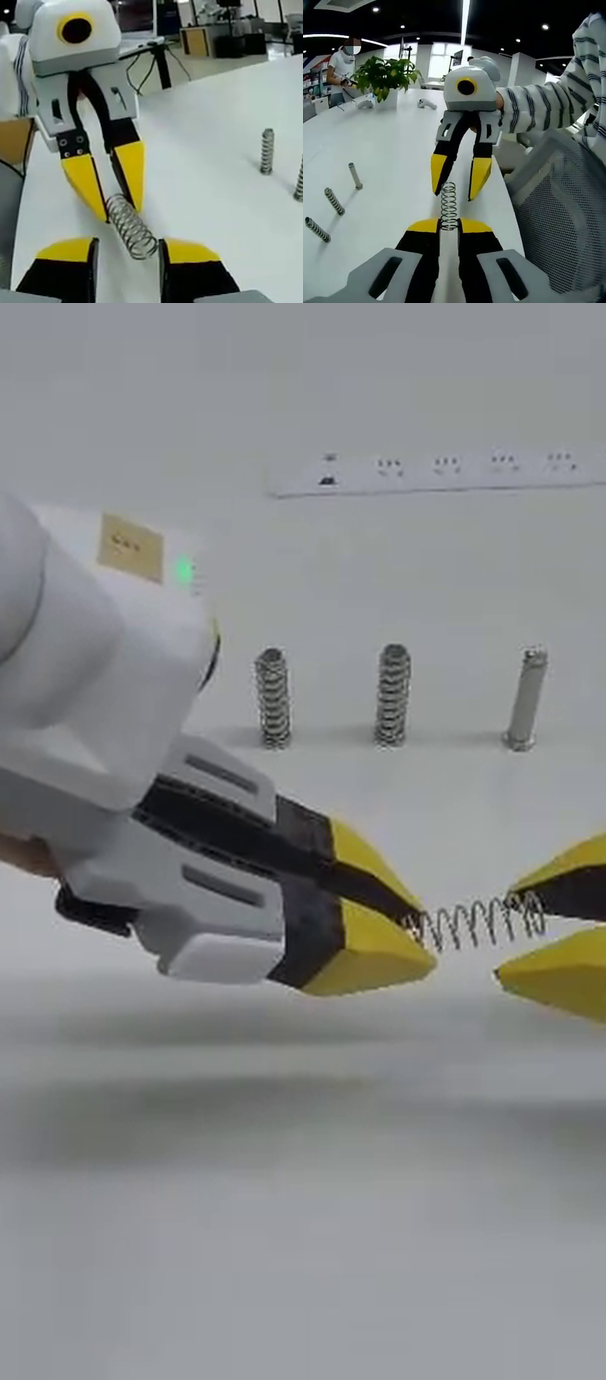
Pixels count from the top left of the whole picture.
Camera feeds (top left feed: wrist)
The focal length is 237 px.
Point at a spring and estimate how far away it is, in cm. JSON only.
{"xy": [133, 226], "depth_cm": 12.6}
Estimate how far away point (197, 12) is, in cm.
551.9
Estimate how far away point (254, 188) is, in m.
0.237
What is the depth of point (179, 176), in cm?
29.9
